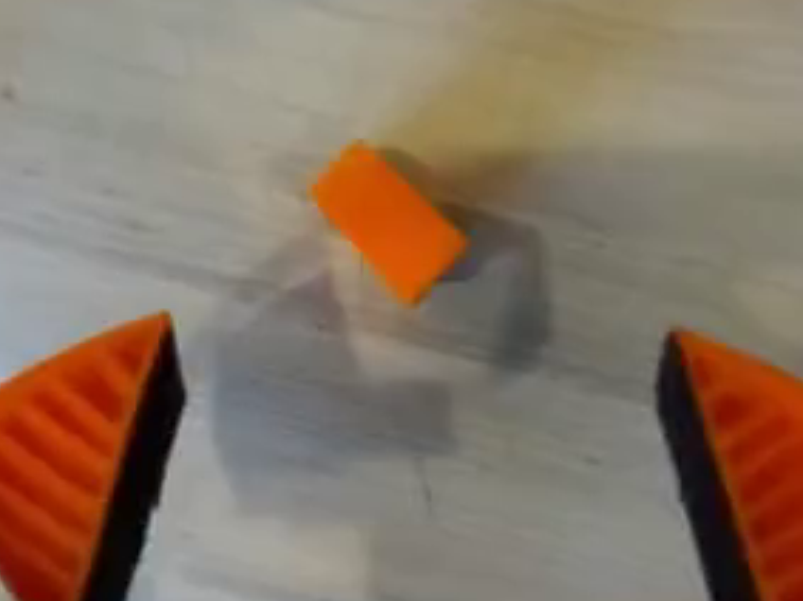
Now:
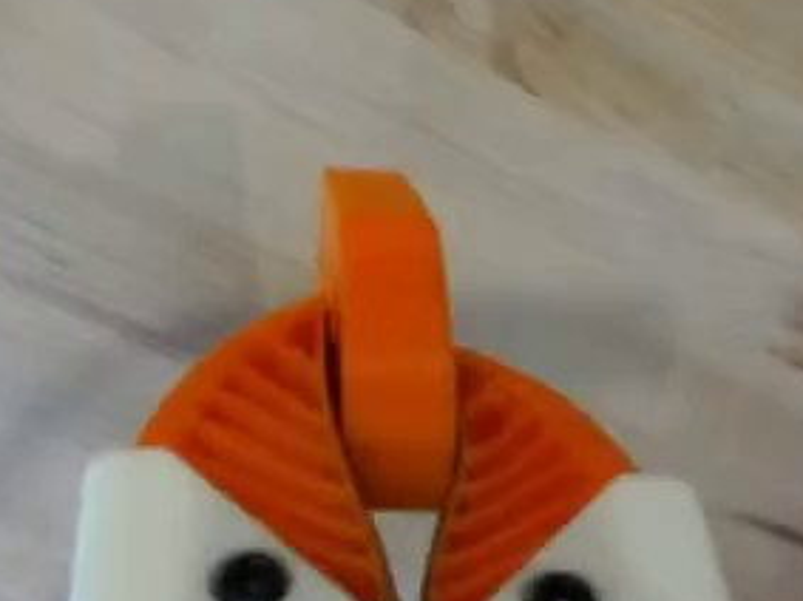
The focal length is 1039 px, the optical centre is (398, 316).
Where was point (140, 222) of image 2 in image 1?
[213, 169]
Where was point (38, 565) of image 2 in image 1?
[188, 538]
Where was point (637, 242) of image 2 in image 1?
[785, 70]
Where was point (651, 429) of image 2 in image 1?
out of view
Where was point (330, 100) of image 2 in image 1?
out of view
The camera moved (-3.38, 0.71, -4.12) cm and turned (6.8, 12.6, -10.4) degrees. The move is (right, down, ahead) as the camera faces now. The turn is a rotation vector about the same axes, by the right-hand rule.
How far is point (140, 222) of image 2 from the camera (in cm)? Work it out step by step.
Same point in image 1: (213, 169)
Lens distortion: small
Without the rotation = (213, 169) rotated by (-6.8, -12.6, 10.4) degrees = (-11, 234)
Shift in x = -11 - 140 = -151 px
Pixels from centre = -11 - 398 = -409 px
Depth = (focal length * move right - pixels from centre * move ahead) / shift = (1039 * (-3.38) - (-409) * (-4.12)) / (-151) = (-3511.82 - 1685.08) / (-151) = -5196.9 / (-151) = 34.4 cm
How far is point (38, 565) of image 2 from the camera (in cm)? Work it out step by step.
Same point in image 1: (188, 538)
Lens distortion: small
Without the rotation = (188, 538) rotated by (-6.8, -12.6, 10.4) degrees = (-130, 625)
Shift in x = -130 - 38 = -168 px
Pixels from centre = -130 - 398 = -528 px
Depth = (focal length * move right - pixels from centre * move ahead) / shift = (1039 * (-3.38) - (-528) * (-4.12)) / (-168) = (-3511.82 - 2175.36) / (-168) = -5687.18 / (-168) = 33.9 cm
